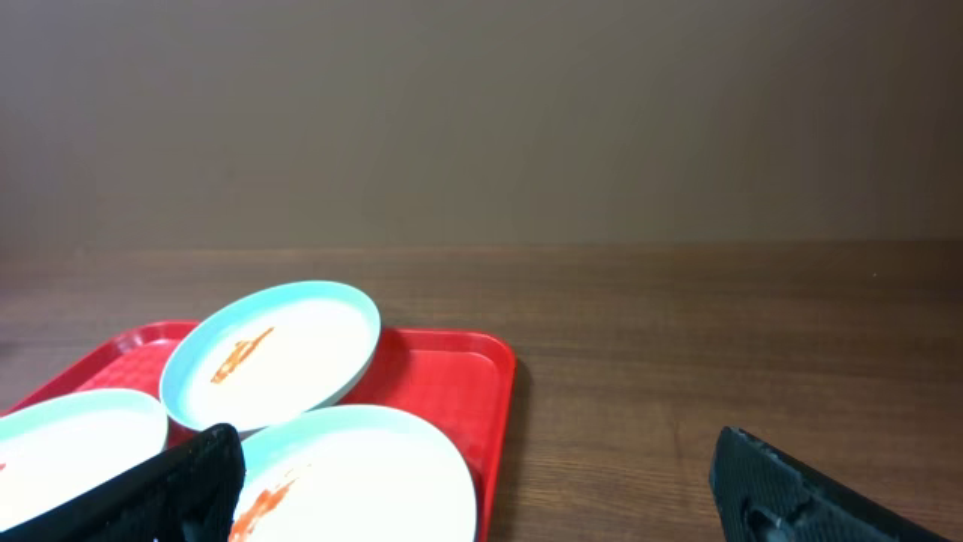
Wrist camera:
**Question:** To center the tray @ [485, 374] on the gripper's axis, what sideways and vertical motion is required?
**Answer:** Right 0.005 m and down 0.176 m.

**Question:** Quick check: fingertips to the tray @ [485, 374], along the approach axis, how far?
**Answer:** ~0.261 m.

